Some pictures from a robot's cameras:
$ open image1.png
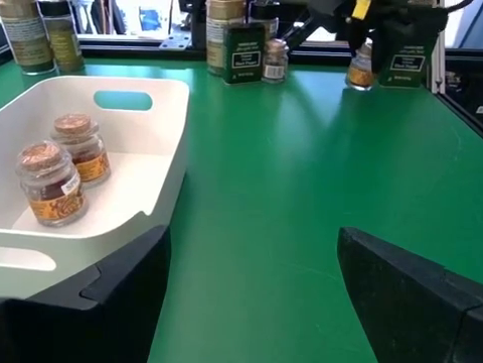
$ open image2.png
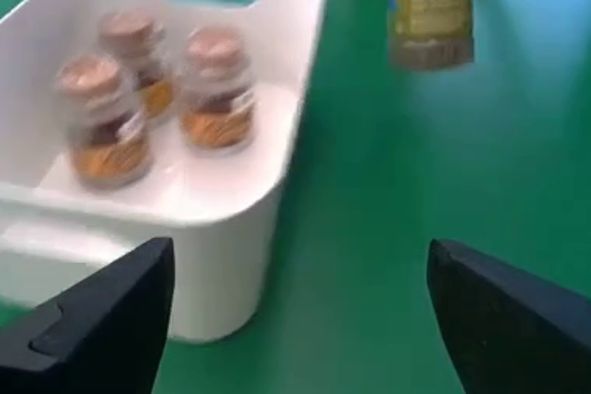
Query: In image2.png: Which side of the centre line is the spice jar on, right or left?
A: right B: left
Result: B
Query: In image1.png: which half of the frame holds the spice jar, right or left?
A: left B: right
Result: A
